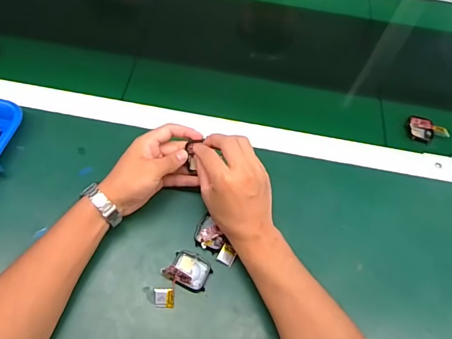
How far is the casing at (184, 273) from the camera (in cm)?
47.0
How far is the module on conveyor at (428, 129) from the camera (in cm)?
60.9
